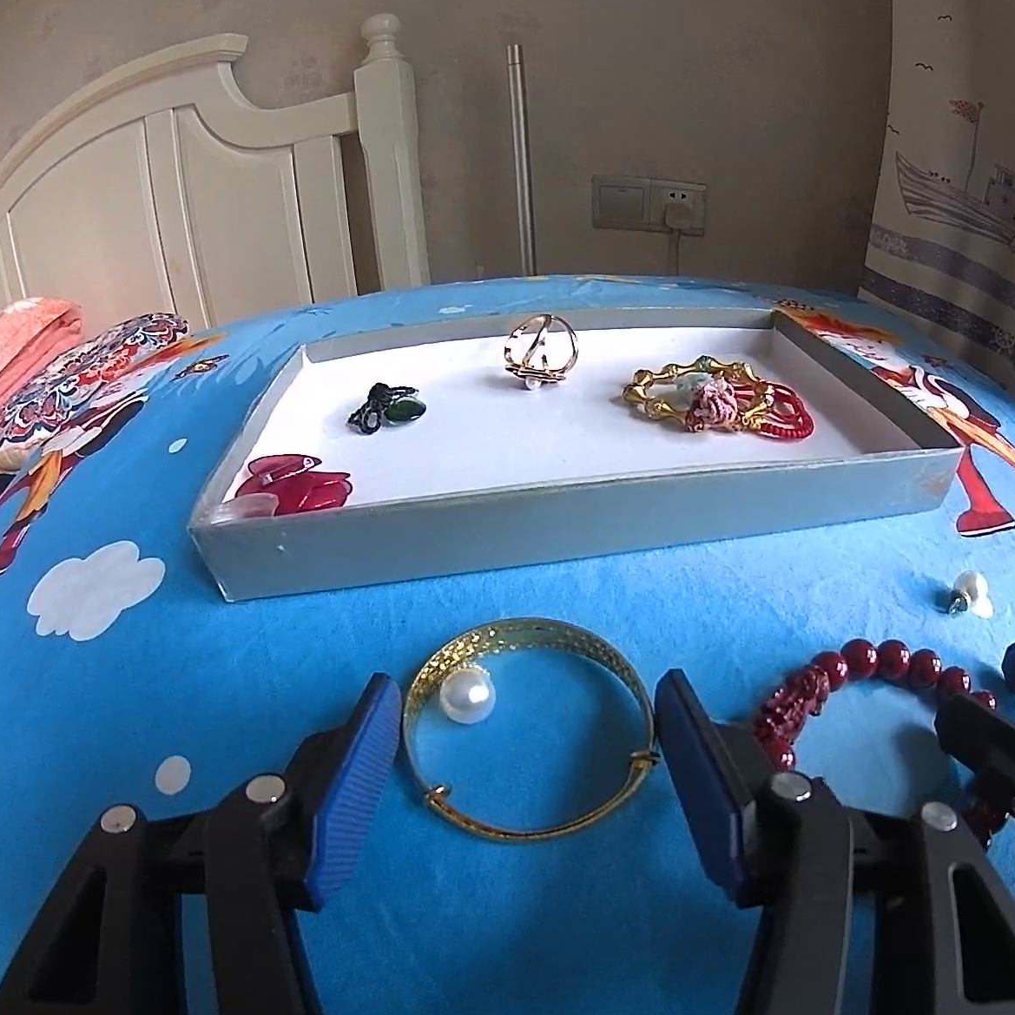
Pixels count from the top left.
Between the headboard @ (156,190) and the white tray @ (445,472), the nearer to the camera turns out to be the white tray.
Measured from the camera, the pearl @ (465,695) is thirteen centimetres away.
